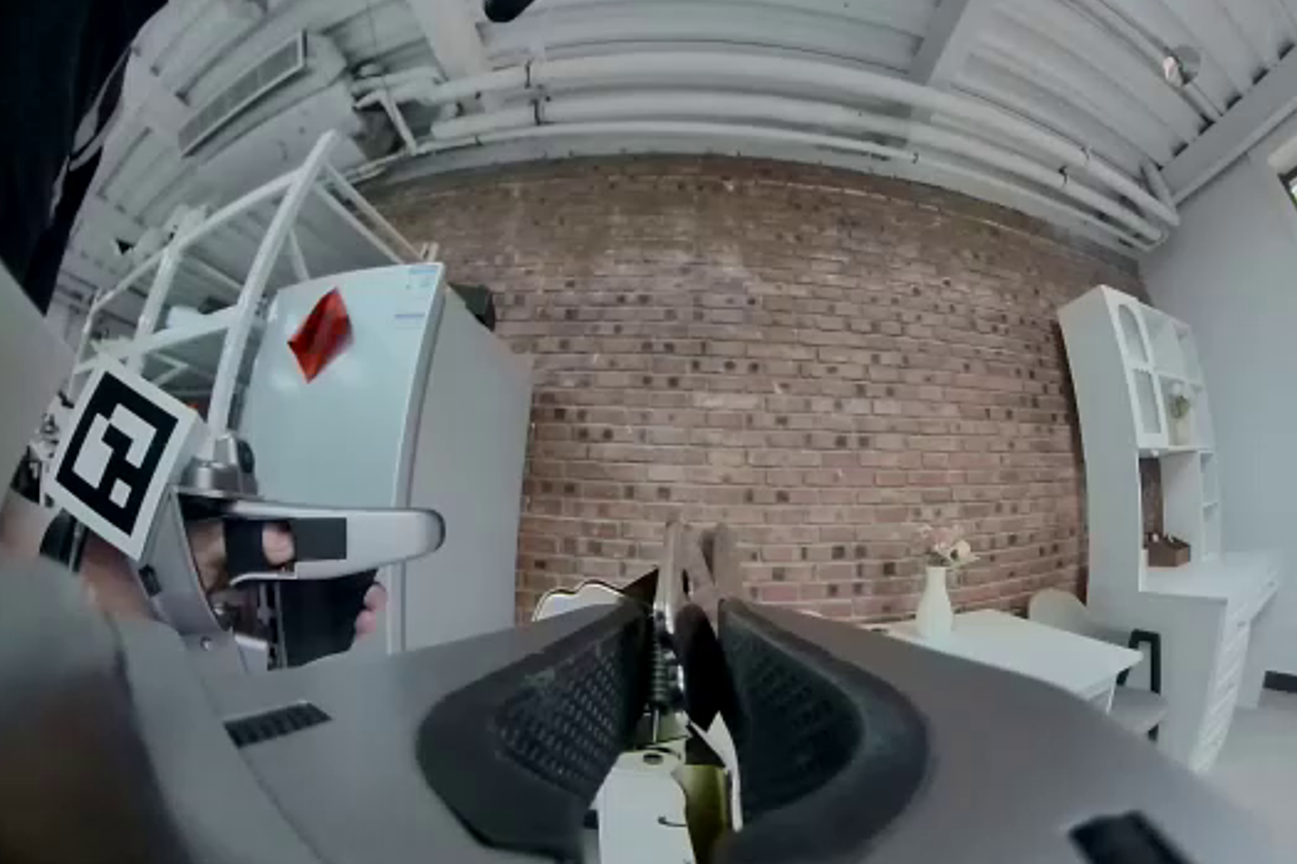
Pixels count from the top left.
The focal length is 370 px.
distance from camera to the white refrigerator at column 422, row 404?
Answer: 24.4 inches
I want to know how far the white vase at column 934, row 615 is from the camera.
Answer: 33.8 inches
